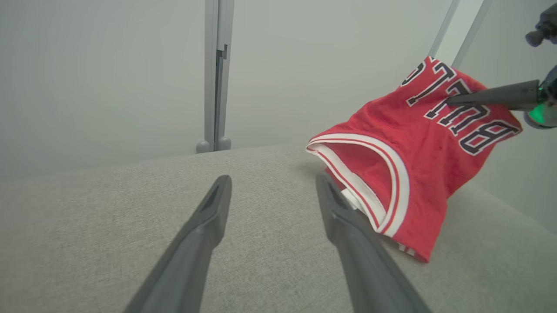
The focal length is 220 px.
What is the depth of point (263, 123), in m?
0.734
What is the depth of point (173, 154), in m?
0.606
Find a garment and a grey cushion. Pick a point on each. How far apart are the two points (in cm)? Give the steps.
Garment: at (409, 149), depth ~ 25.8 cm
Grey cushion: at (92, 223), depth ~ 19.4 cm
Gap across the image ~ 33.9 cm
Depth gap = 25.8 - 19.4 = 6.4 cm
Total distance = sqrt(gap across the image**2 + depth gap**2) = sqrt(33.9**2 + 6.4**2) = 34.5 cm
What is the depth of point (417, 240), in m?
0.221
